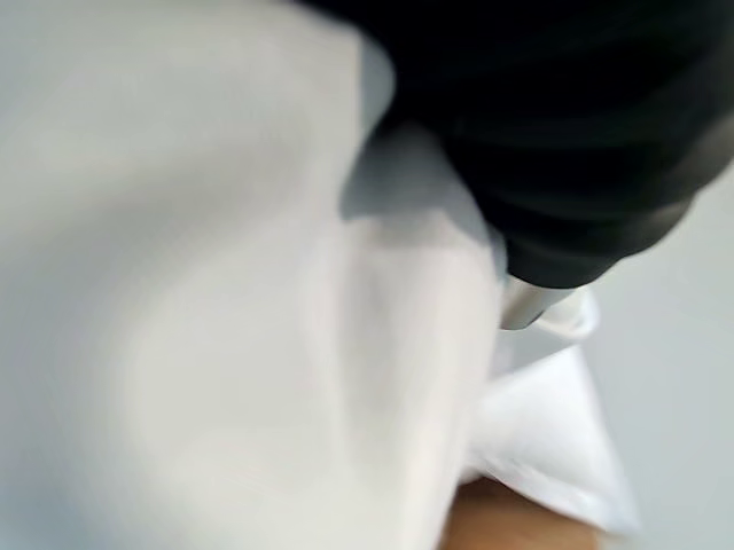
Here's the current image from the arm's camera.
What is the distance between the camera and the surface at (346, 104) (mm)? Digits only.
73

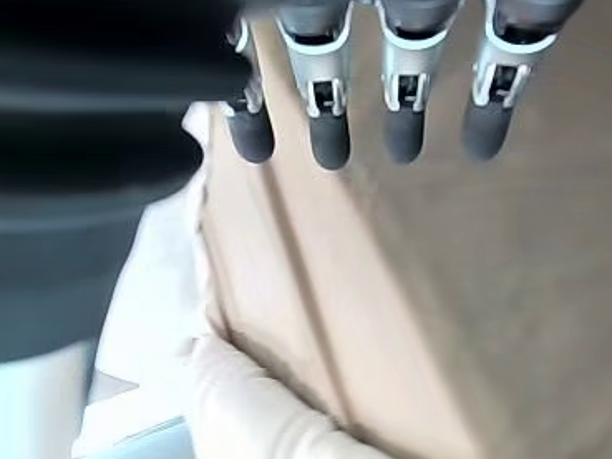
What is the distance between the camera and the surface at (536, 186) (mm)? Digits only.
335

